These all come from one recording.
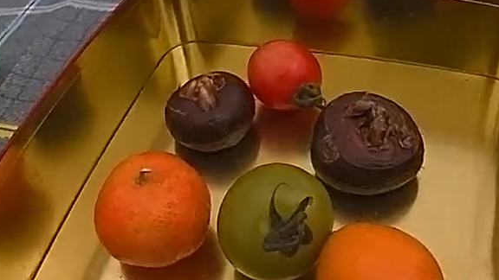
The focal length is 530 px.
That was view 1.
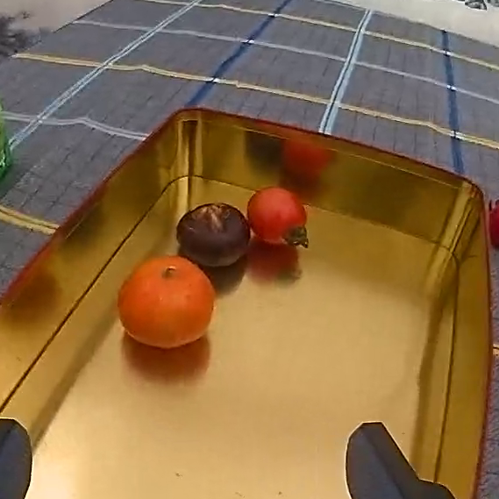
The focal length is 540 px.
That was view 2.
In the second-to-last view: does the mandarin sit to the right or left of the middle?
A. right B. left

B

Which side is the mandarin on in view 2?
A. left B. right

A

